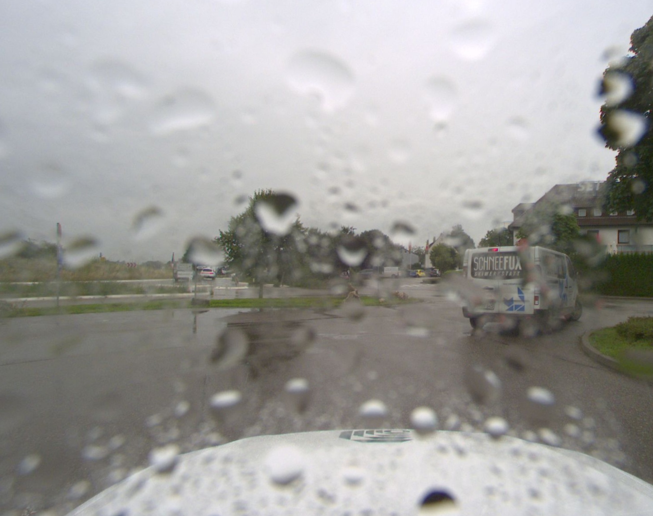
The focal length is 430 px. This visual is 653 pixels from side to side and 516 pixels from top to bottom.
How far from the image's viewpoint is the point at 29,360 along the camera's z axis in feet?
25.2

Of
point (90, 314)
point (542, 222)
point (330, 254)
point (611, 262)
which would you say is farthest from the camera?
point (330, 254)

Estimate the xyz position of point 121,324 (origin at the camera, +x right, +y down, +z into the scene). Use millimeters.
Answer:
(-5313, 1740, 11982)

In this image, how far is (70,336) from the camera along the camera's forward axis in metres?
9.87

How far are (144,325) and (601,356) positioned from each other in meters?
10.3

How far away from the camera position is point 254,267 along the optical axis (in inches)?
878

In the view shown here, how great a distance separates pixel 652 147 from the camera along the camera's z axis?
950 cm

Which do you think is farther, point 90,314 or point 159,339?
point 90,314

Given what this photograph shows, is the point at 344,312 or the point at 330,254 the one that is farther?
the point at 330,254

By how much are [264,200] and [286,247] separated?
2.70m

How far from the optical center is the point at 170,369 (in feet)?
21.9

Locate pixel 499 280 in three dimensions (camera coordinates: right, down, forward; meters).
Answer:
(3.86, 0.51, 9.20)

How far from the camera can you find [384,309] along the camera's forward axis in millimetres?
15652

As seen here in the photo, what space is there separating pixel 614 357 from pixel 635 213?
409 centimetres

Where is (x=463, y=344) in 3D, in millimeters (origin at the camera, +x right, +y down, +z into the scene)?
(2649, 1631, 7979)

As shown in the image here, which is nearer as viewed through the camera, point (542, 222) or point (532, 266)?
point (532, 266)

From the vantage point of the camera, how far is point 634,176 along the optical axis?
8716 mm

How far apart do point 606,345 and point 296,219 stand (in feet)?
57.2

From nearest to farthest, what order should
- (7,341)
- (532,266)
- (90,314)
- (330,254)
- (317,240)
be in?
(532,266) < (7,341) < (90,314) < (330,254) < (317,240)

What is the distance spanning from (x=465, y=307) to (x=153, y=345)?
6587 millimetres

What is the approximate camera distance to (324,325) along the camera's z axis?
440 inches

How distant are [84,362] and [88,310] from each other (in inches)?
363

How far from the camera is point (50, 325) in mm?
11817
